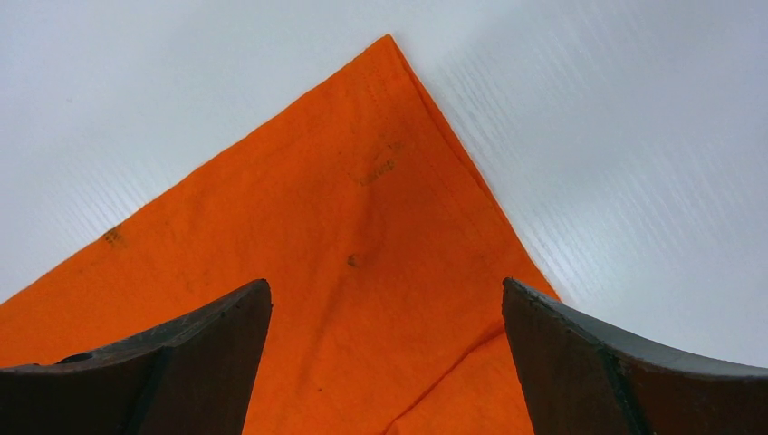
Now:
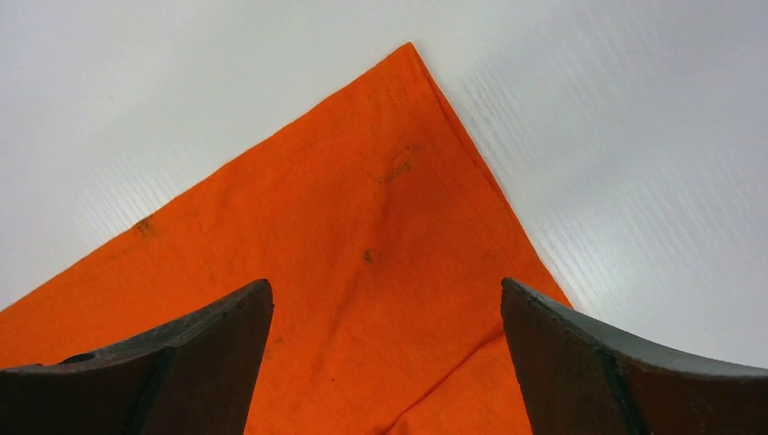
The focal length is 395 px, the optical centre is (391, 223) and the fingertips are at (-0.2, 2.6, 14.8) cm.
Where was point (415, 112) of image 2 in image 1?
[396, 108]
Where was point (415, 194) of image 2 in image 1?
[399, 195]
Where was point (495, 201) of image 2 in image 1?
[483, 200]
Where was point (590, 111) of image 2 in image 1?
[578, 103]
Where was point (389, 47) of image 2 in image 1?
[367, 40]
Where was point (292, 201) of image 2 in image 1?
[270, 205]
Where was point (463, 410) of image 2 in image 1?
[456, 416]
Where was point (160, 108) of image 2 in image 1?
[124, 110]
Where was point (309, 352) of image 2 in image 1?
[293, 362]
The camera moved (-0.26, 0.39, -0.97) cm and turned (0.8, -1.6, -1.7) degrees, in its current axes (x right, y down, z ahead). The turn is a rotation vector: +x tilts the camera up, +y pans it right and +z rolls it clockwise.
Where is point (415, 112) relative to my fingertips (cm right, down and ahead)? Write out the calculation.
Same point in image 1: (396, 108)
Lens distortion: small
Corrected for the turn = (396, 108) rotated by (-0.8, 1.6, 1.7) degrees = (410, 114)
Shift in x = 410 - 415 = -5 px, too small to triangulate
Estimated depth ≈ 20.2 cm
Right of the camera = (x - centre x) * depth / focal length = (415 - 391) * 20.2 / 395 = 1.2 cm
Down from the camera = (y - centre y) * depth / focal length = (112 - 223) * 20.2 / 395 = -5.7 cm
From the fingertips = (right, down, depth) - fingertips = (1.2, -5.7, 20.2) - (-0.2, 2.6, 14.8) = (1.4, -8.3, 5.4) cm
Would the fingertips close on that exact spot? no
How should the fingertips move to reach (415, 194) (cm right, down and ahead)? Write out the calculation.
Same point in image 1: (399, 195)
Lens distortion: small
Corrected for the turn = (399, 195) rotated by (-0.8, 1.6, 1.7) degrees = (411, 201)
Shift in y = 201 - 194 = 7 px, too small to triangulate
Estimated depth ≈ 20.9 cm
Right of the camera = (x - centre x) * depth / focal length = (415 - 391) * 20.9 / 395 = 1.3 cm
Down from the camera = (y - centre y) * depth / focal length = (194 - 223) * 20.9 / 395 = -1.5 cm
From the fingertips = (right, down, depth) - fingertips = (1.3, -1.5, 20.9) - (-0.2, 2.6, 14.8) = (1.5, -4.1, 6.1) cm
Would the fingertips close on that exact spot? no
